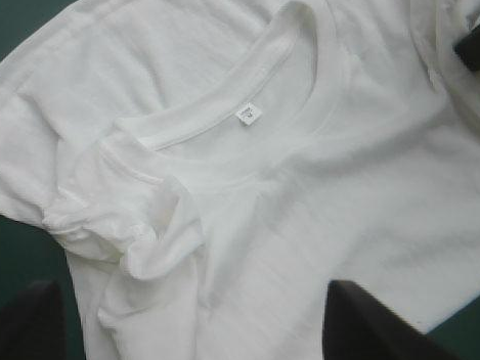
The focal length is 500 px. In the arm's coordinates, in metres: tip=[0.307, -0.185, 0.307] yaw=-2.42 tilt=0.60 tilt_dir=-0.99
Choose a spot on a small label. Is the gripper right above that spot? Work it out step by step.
Small label: at (249, 114)
Going straight down, the gripper lands at: (169, 307)
Offset right in the picture ≈ 0.061 m
Offset up in the picture ≈ 0.134 m
Picture right, in the arm's axes = (cos(yaw), sin(yaw)) = (cos(-2.42), sin(-2.42)) = (-0.751, -0.661)
Picture up, in the arm's axes = (-sin(yaw), cos(yaw)) = (0.661, -0.751)
Move = offset right * picture right + offset up * picture up = 0.061 * (-0.751, -0.661) + 0.134 * (0.661, -0.751) = (0.043, -0.141) m
Target = tip + move = (0.307, -0.185) + (0.043, -0.141) = (0.350, -0.326) m
Distance to move = sqrt(0.043^2 + (-0.141)^2) = 0.147 m
Lined up (within 0.02 m)? 0.147 >= 0.02, so no
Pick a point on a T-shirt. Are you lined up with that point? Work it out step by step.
T-shirt: at (362, 187)
Going straight down, the gripper lands at: (169, 307)
Offset right in the picture ≈ 0.142 m
Offset up in the picture ≈ 0.079 m
Picture right, in the arm's axes = (cos(yaw), sin(yaw)) = (cos(-2.42), sin(-2.42)) = (-0.751, -0.661)
Picture up, in the arm's axes = (-sin(yaw), cos(yaw)) = (0.661, -0.751)
Move = offset right * picture right + offset up * picture up = 0.142 * (-0.751, -0.661) + 0.079 * (0.661, -0.751) = (-0.054, -0.153) m
Target = tip + move = (0.307, -0.185) + (-0.054, -0.153) = (0.253, -0.338) m
Distance to move = sqrt((-0.054)^2 + (-0.153)^2) = 0.162 m
Lined up (within 0.02 m)? 0.162 >= 0.02, so no
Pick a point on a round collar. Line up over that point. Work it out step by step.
Round collar: at (299, 36)
Going straight down, the gripper lands at: (169, 307)
Offset right in the picture ≈ 0.102 m
Offset up in the picture ≈ 0.195 m
Picture right, in the arm's axes = (cos(yaw), sin(yaw)) = (cos(-2.42), sin(-2.42)) = (-0.751, -0.661)
Picture up, in the arm's axes = (-sin(yaw), cos(yaw)) = (0.661, -0.751)
Move = offset right * picture right + offset up * picture up = 0.102 * (-0.751, -0.661) + 0.195 * (0.661, -0.751) = (0.052, -0.214) m
Target = tip + move = (0.307, -0.185) + (0.052, -0.214) = (0.359, -0.399) m
Distance to move = sqrt(0.052^2 + (-0.214)^2) = 0.220 m
Lined up before the move (within 0.02 m)? 0.220 >= 0.02, so no
